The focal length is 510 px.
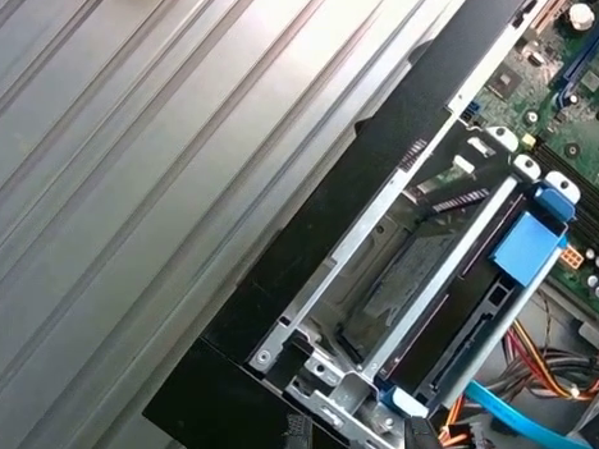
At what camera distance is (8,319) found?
355mm

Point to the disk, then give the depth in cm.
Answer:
(484,312), 21.1 cm

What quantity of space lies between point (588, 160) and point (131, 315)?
34.7cm

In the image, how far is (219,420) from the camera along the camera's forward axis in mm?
184

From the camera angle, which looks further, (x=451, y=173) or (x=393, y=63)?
(x=393, y=63)

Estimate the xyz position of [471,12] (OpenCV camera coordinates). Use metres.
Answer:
(0.068, -0.084, 0.198)

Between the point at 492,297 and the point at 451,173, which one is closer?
the point at 492,297

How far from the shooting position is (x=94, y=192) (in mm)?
362

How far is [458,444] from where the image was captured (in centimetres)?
18.7

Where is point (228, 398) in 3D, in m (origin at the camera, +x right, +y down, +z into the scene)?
(-0.026, 0.064, 0.184)

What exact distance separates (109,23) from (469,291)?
0.310m

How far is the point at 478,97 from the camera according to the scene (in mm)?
357

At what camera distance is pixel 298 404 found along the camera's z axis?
0.192 metres

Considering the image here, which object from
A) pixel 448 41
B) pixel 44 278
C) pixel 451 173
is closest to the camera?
pixel 448 41

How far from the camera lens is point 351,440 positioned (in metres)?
0.184

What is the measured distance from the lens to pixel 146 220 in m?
0.362

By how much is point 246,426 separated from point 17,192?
0.266m

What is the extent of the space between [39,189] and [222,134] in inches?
5.18
